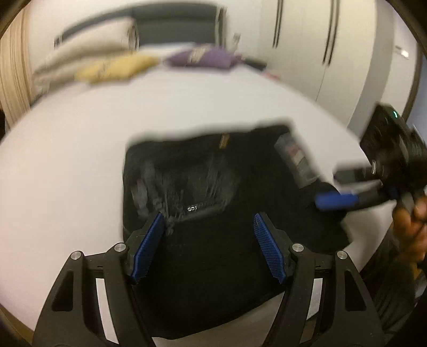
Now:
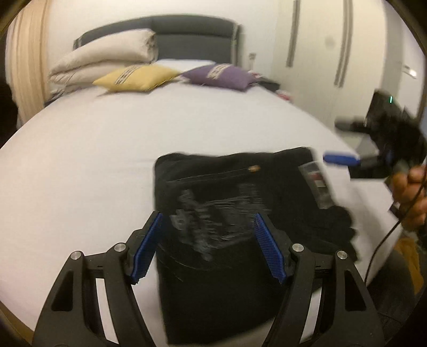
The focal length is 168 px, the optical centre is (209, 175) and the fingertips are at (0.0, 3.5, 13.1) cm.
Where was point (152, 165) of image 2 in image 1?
[125, 153]
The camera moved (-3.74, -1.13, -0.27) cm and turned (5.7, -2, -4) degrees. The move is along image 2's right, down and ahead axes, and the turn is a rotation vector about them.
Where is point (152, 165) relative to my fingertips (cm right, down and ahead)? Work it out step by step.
Match in image 1: (125, 153)
Lens distortion: too large to triangulate
Depth by eye ≈ 30.6 cm
Right of the camera ≈ -10.9 cm
Down from the camera ≈ -1.8 cm
Offset = (right, down, depth) - fingertips = (-10.9, -1.8, 30.6) - (0.0, 3.5, 13.1) = (-10.9, -5.3, 17.5) cm
Between the fingers? no
